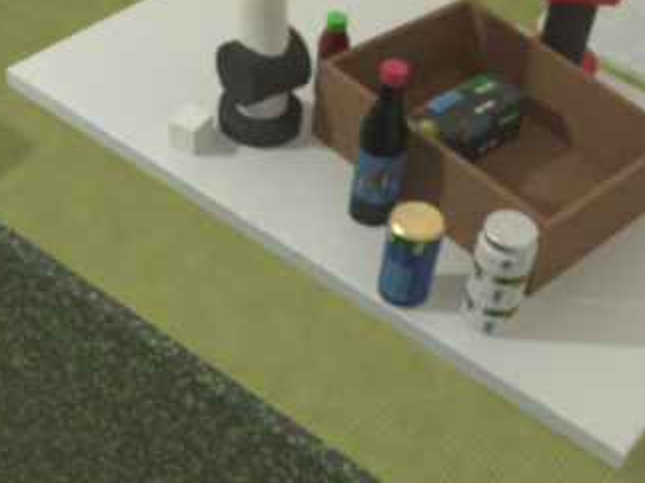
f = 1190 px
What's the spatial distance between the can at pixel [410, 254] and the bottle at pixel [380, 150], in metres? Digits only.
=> 0.15
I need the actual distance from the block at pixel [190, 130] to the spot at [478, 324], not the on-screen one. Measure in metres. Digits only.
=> 0.46
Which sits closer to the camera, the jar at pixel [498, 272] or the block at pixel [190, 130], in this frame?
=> jar
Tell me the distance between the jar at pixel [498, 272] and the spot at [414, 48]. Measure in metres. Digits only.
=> 0.48
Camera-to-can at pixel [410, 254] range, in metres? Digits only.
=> 1.38
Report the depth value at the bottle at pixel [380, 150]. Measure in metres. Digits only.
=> 1.46
